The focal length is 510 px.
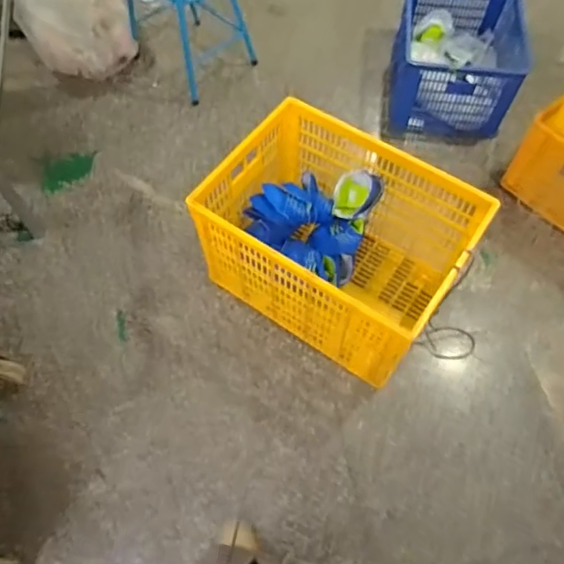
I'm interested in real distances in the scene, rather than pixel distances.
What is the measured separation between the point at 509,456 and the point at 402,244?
0.681 meters

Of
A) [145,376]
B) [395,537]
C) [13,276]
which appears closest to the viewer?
[395,537]

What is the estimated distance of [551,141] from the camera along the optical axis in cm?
160.0

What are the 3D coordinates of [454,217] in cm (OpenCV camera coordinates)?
(48.1, -17.9, 141.0)

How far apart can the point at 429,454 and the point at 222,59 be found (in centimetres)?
175.9

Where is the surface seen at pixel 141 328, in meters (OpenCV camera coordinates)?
(-0.429, 0.142, 1.538)

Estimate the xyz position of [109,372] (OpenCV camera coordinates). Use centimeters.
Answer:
(-50.8, 26.5, 149.0)

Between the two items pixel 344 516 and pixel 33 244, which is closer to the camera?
pixel 344 516

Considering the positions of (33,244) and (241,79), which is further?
(241,79)

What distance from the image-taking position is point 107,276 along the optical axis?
1655mm

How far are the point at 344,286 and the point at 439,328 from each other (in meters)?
0.313

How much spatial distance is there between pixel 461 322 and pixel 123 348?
1.026 meters

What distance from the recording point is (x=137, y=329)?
5.046ft

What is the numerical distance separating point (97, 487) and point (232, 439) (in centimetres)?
37.2

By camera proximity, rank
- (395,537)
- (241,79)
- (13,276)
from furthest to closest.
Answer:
1. (241,79)
2. (13,276)
3. (395,537)

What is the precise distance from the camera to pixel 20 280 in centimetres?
164.7

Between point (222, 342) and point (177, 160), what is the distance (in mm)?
745

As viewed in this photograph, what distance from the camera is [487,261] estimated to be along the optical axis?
1626mm

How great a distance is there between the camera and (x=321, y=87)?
2124 millimetres

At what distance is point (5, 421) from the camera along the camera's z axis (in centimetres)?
145.7

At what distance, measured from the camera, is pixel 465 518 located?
1316 millimetres

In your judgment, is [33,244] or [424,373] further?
[33,244]

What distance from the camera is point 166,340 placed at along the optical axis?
1530mm
